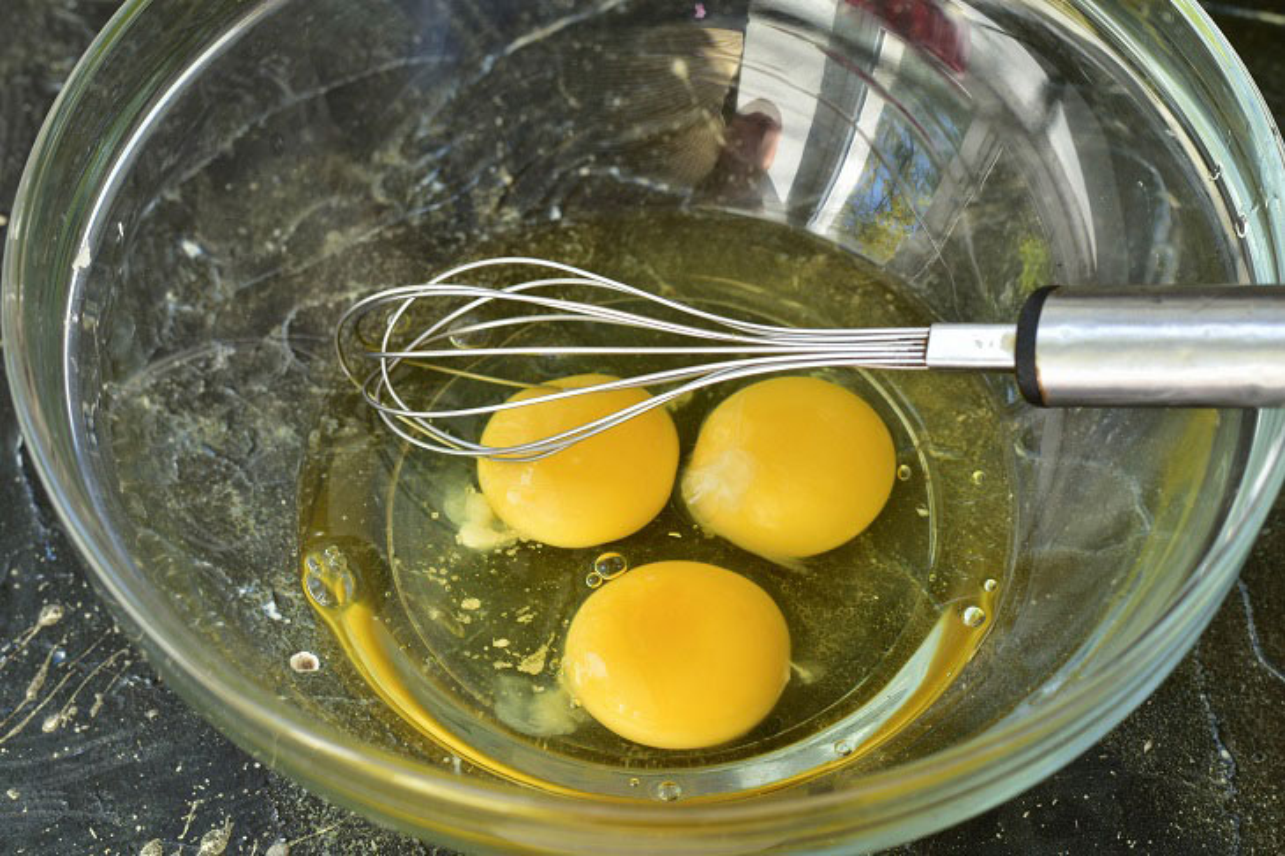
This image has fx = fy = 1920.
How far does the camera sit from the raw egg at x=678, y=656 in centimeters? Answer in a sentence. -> From the viewpoint of this photo, the raw egg at x=678, y=656 is 34.2cm away.
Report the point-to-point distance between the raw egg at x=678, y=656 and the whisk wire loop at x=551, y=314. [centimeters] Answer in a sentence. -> distance from the raw egg at x=678, y=656 to the whisk wire loop at x=551, y=314 is roughly 8.1cm
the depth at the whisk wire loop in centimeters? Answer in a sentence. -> The range from the camera to the whisk wire loop is 38.6cm.
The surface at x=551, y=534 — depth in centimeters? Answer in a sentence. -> Relative to the camera, the surface at x=551, y=534 sits at a depth of 36.7cm.
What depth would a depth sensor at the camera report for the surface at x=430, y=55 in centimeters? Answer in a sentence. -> The estimated depth of the surface at x=430, y=55 from the camera is 40.2cm.
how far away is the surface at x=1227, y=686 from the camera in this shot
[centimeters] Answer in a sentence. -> From the viewpoint of this photo, the surface at x=1227, y=686 is 35.4cm away.
